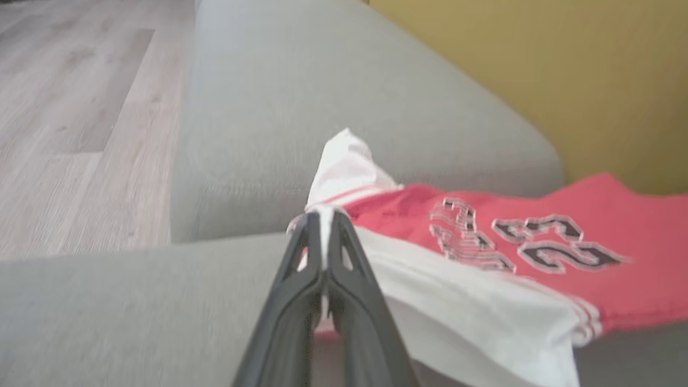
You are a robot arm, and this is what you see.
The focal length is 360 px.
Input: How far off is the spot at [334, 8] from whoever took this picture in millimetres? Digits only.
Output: 994
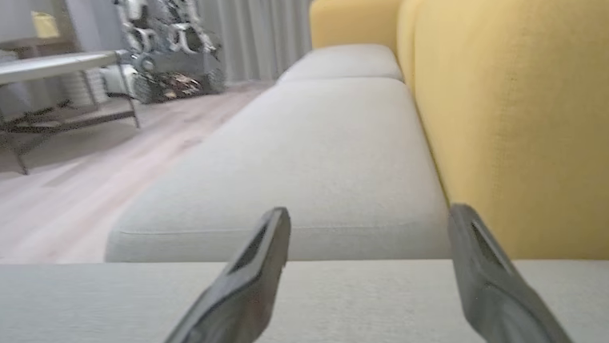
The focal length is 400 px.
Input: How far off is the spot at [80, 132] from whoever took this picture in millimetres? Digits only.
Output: 2692
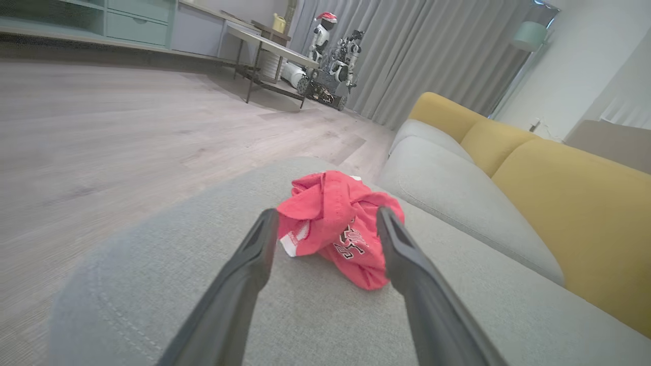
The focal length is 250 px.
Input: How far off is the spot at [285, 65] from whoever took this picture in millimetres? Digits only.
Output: 3347
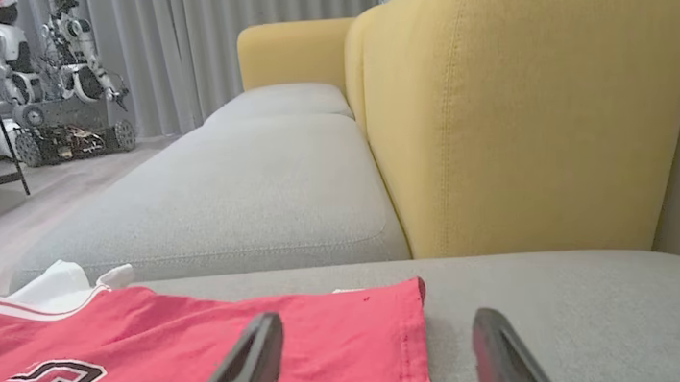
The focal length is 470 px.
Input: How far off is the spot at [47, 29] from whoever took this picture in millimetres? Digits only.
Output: 3356
